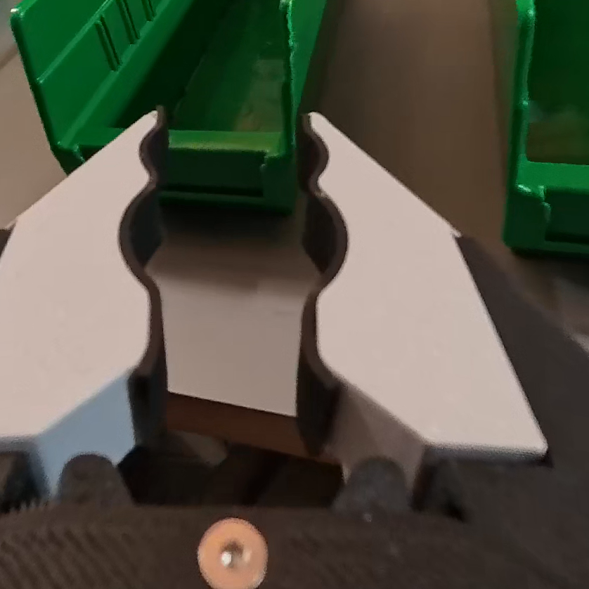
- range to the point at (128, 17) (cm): 24.1
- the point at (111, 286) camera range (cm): 8.2
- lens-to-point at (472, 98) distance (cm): 28.1
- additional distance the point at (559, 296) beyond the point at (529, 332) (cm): 13.2
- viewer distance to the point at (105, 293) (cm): 8.1
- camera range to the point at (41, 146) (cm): 29.3
